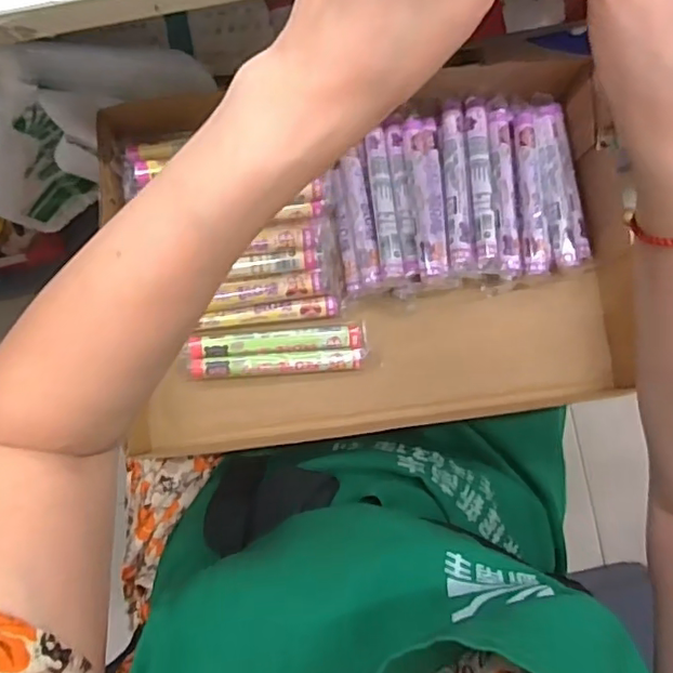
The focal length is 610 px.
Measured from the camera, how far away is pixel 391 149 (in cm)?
53.1

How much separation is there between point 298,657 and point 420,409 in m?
0.314

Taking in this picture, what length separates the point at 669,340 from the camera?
29.4 cm

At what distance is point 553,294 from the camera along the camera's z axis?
1.779 feet

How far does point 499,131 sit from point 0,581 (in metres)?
0.484

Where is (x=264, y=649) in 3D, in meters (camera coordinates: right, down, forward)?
(-0.028, 0.123, 0.240)

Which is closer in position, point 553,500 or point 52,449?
point 52,449

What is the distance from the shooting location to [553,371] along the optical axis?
1.770 feet

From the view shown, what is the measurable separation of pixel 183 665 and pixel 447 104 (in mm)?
469

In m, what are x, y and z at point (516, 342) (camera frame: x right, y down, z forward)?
(0.160, 0.005, 0.544)

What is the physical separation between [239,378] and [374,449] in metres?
0.128

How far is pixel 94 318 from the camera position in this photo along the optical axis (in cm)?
24.5

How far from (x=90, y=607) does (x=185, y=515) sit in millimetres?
244

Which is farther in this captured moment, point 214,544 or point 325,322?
point 325,322

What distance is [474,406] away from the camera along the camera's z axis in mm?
537

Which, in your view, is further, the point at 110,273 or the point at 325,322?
the point at 325,322

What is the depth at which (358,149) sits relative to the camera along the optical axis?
52.8 cm

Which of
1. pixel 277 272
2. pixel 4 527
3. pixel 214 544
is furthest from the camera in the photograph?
pixel 277 272

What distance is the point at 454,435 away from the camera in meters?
0.536

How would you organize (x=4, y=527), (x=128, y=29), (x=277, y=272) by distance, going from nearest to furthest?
(x=4, y=527)
(x=277, y=272)
(x=128, y=29)

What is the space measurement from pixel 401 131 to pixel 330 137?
328 mm

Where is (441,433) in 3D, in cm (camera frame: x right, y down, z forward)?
(9.2, 8.5, 53.6)

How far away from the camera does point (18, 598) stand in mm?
222
